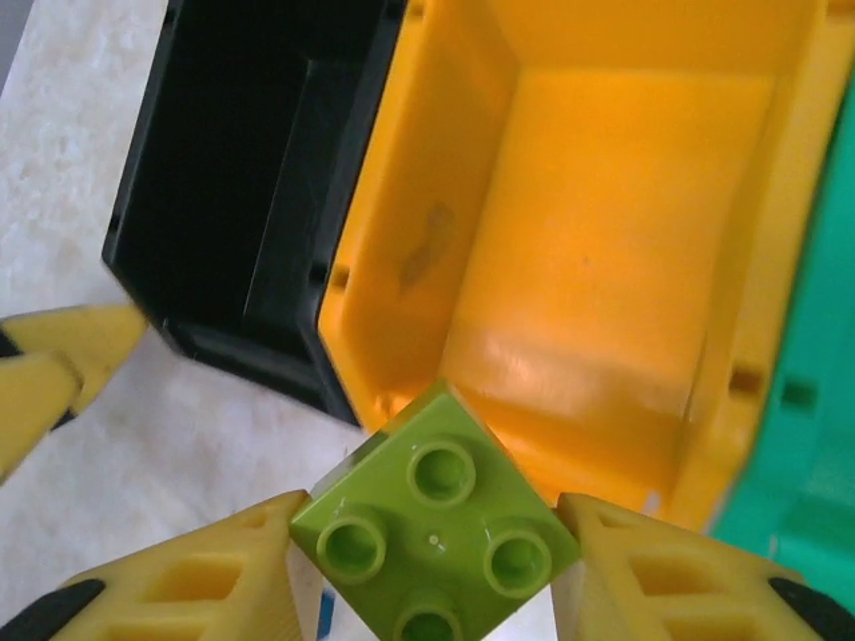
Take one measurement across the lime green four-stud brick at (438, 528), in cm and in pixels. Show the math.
Real size ≈ 3.2 cm
Edges: (350, 604), (514, 465)
Size in the image = √((514 − 350)² + (604 − 465)²) = 215 px
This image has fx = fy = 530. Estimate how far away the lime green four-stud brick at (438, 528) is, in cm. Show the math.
Distance = focal length × real size / size in the image = 530 × 3.2 / 215 = 7.9 cm
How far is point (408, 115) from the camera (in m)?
0.165
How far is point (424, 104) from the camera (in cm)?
17.0
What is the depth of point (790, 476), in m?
0.110
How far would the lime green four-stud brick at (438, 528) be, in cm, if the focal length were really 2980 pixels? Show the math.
Distance = focal length × real size / size in the image = 2980 × 3.2 / 215 = 44.4 cm
